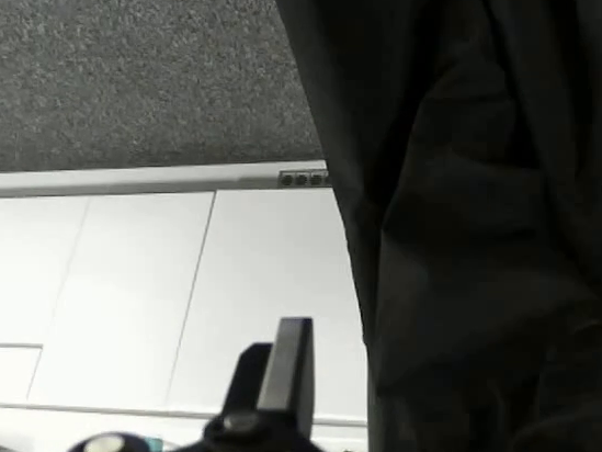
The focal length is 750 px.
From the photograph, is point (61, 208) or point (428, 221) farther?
point (61, 208)

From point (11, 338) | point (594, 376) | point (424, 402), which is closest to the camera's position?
point (594, 376)

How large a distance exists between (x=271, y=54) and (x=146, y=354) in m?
0.94

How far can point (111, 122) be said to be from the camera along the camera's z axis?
8.019 feet

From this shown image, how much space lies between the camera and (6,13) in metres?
2.07

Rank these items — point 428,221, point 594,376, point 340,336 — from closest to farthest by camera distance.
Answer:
point 594,376 → point 428,221 → point 340,336

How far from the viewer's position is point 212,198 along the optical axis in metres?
2.45

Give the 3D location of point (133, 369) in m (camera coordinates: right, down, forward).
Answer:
(-0.483, 0.419, 2.230)

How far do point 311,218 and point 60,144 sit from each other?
0.94 m

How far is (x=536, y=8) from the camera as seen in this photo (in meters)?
0.39

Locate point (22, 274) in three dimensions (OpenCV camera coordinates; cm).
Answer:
(-90.3, 16.3, 254.9)

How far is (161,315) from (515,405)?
2084 millimetres

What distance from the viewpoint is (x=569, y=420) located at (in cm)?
24.8

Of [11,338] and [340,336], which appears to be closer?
[340,336]

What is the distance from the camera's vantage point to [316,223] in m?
2.27

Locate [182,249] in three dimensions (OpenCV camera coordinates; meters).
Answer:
(-0.363, 0.075, 2.381)

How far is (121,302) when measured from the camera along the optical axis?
2.36 metres

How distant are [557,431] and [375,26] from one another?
0.809 ft

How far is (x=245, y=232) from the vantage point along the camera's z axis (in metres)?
2.34

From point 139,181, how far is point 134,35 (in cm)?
69.9

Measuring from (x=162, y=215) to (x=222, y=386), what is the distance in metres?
0.65

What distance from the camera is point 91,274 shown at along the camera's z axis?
2.46 metres

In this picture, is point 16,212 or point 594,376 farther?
point 16,212
